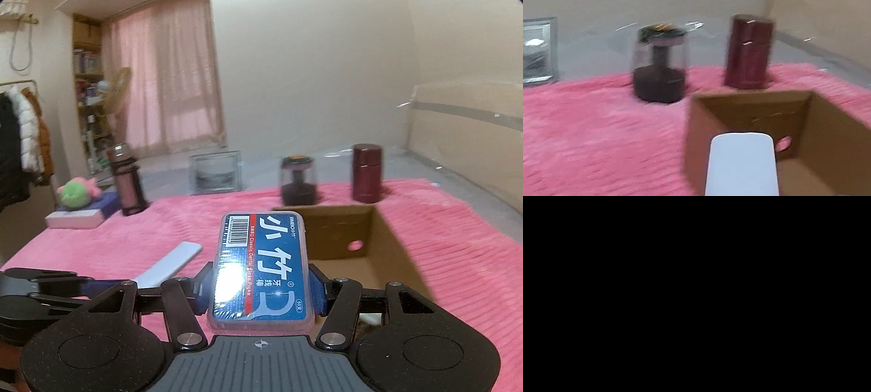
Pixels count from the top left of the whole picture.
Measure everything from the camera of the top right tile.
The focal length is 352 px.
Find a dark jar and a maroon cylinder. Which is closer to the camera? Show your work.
Dark jar: at (658, 62), depth ≈ 72.5 cm
Maroon cylinder: at (748, 51), depth ≈ 84.4 cm
Compare the depths: 72.5 < 84.4
Answer: dark jar
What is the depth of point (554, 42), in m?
0.782
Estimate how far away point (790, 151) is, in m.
0.603
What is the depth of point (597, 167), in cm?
50.3
